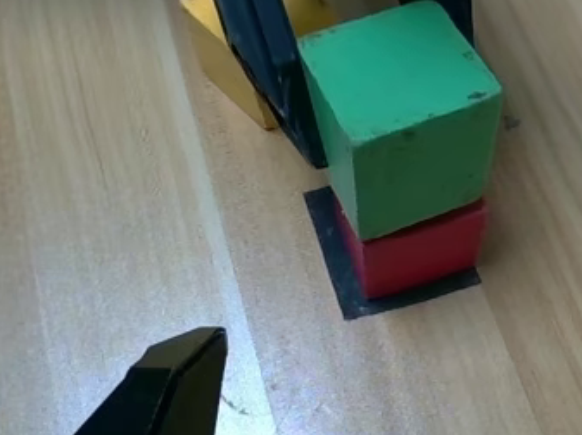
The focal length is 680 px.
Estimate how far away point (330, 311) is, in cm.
24.0
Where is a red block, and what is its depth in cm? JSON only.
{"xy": [415, 245], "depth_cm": 21.5}
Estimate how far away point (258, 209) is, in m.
0.257
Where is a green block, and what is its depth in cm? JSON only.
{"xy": [398, 90], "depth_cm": 17.3}
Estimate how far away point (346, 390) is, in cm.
22.9
